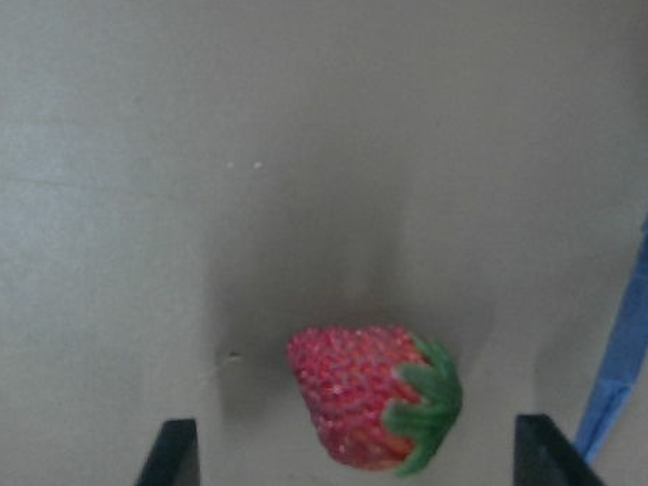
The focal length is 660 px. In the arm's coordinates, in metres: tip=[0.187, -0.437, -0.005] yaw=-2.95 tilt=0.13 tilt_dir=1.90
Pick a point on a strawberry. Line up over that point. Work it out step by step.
Strawberry: pixel (382, 393)
Spot straight below the gripper: (352, 434)
Offset right in the image ≈ 0.004 m
Offset up in the image ≈ 0.027 m
Image right, in the arm's axes = (cos(yaw), sin(yaw)) = (cos(-2.95), sin(-2.95)) = (-0.982, -0.190)
Image up, in the arm's axes = (-sin(yaw), cos(yaw)) = (0.190, -0.982)
Move = offset right × image right + offset up × image up = 0.004 × (-0.982, -0.190) + 0.027 × (0.190, -0.982) = (0.001, -0.027) m
New position = tip + move = (0.187, -0.437) + (0.001, -0.027) = (0.188, -0.464) m
Distance to move = √(0.001² + (-0.027)²) = 0.027 m
Lined up before the move (within 0.02 m)? 0.027 ≥ 0.02, so no
